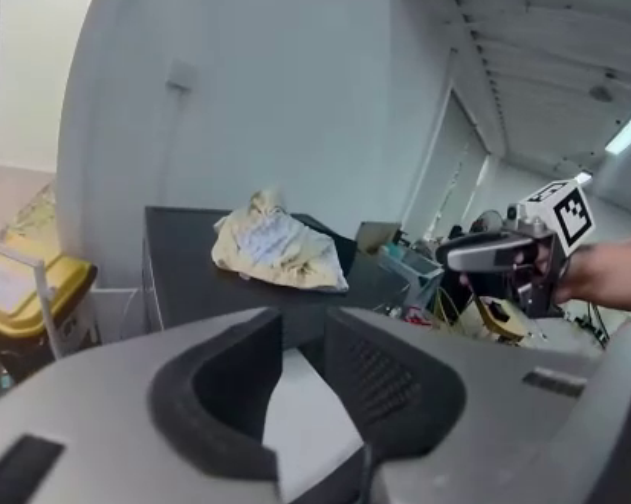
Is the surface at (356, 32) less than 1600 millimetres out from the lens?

Yes

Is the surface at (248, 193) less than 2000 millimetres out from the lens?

Yes

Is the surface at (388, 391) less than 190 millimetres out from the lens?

Yes

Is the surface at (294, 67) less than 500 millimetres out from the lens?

No

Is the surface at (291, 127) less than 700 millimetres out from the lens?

No

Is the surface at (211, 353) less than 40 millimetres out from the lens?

No

